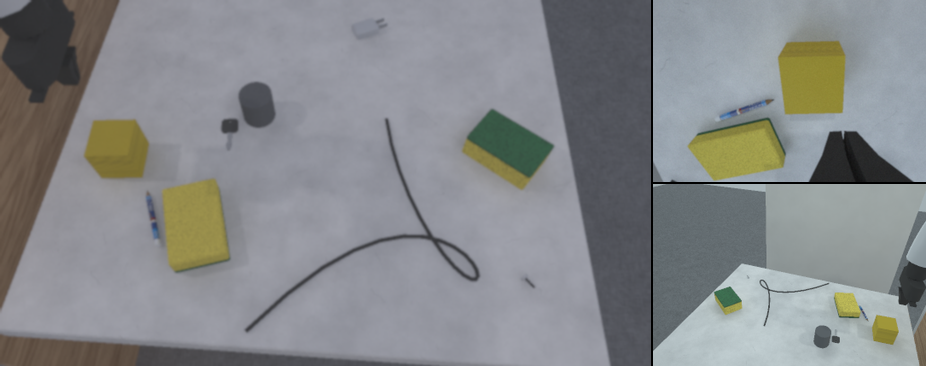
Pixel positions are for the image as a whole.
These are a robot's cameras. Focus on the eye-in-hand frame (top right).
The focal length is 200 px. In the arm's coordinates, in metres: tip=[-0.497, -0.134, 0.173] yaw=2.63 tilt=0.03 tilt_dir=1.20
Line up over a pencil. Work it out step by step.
Pencil: pixel (742, 110)
Where the gripper would land: (830, 75)
Offset right in the picture ≈ -0.109 m
Offset up in the picture ≈ -0.067 m
Picture right, in the arm's axes = (cos(yaw), sin(yaw)) = (cos(2.63), sin(2.63)) = (-0.872, 0.490)
Picture up, in the arm's axes = (-sin(yaw), cos(yaw)) = (-0.490, -0.872)
Move = offset right × picture right + offset up × picture up = -0.109 × (-0.872, 0.490) + (-0.067) × (-0.490, -0.872) = (0.128, 0.005) m
New position = tip + move = (-0.497, -0.134) + (0.128, 0.005) = (-0.369, -0.129) m
Distance to move = √(0.128² + 0.005²) = 0.128 m
Lined up before moving (within 0.02 m)? 0.128 ≥ 0.02, so no
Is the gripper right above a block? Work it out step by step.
Block: pixel (812, 77)
Where the gripper would land: (830, 75)
Offset right in the picture ≈ -0.016 m
Offset up in the picture ≈ -0.002 m
Picture right, in the arm's axes = (cos(yaw), sin(yaw)) = (cos(2.63), sin(2.63)) = (-0.872, 0.490)
Picture up, in the arm's axes = (-sin(yaw), cos(yaw)) = (-0.490, -0.872)
Move = offset right × picture right + offset up × picture up = -0.016 × (-0.872, 0.490) + (-0.002) × (-0.490, -0.872) = (0.015, -0.006) m
New position = tip + move = (-0.497, -0.134) + (0.015, -0.006) = (-0.482, -0.140) m
Distance to move = √(0.015² + (-0.006)²) = 0.016 m
Lined up (within 0.02 m)? 0.016 < 0.02, so yes
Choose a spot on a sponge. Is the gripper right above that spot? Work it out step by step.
Sponge: pixel (739, 149)
Where the gripper would land: (830, 75)
Offset right in the picture ≈ -0.117 m
Offset up in the picture ≈ -0.118 m
Picture right, in the arm's axes = (cos(yaw), sin(yaw)) = (cos(2.63), sin(2.63)) = (-0.872, 0.490)
Picture up, in the arm's axes = (-sin(yaw), cos(yaw)) = (-0.490, -0.872)
Move = offset right × picture right + offset up × picture up = -0.117 × (-0.872, 0.490) + (-0.118) × (-0.490, -0.872) = (0.160, 0.046) m
New position = tip + move = (-0.497, -0.134) + (0.160, 0.046) = (-0.337, -0.088) m
Distance to move = √(0.160² + 0.046²) = 0.166 m
Lined up (within 0.02 m)? 0.166 ≥ 0.02, so no
